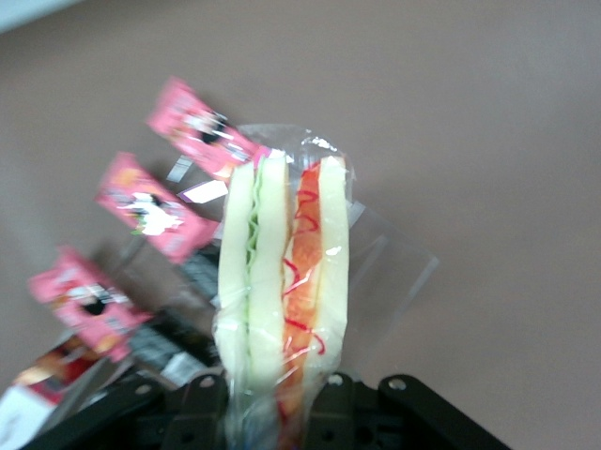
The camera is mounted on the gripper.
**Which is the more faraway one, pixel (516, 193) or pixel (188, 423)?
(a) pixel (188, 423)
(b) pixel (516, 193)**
b

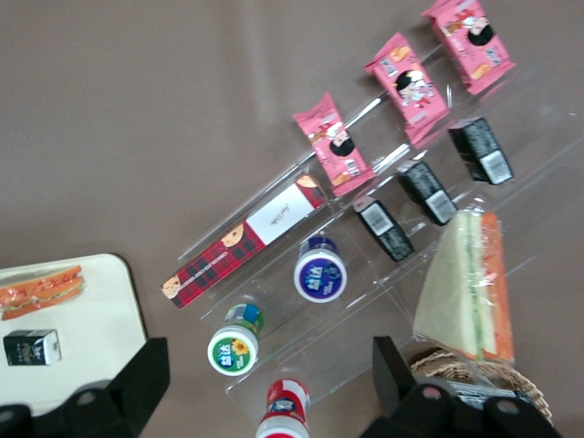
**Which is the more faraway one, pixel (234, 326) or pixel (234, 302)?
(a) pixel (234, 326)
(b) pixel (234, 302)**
b

